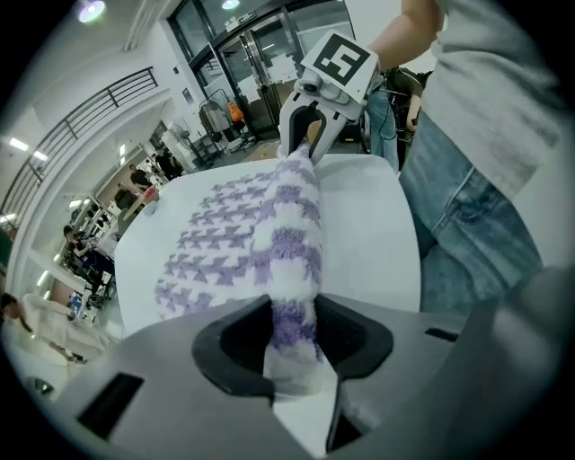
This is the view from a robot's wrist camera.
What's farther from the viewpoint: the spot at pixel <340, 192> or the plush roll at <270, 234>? spot at pixel <340, 192>
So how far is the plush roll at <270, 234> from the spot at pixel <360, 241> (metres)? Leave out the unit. 0.114
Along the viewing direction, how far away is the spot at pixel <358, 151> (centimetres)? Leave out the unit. 177.1
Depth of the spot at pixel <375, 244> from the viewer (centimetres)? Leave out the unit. 14.8
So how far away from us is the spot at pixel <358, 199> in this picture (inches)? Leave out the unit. 7.7
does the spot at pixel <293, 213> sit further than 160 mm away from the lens no
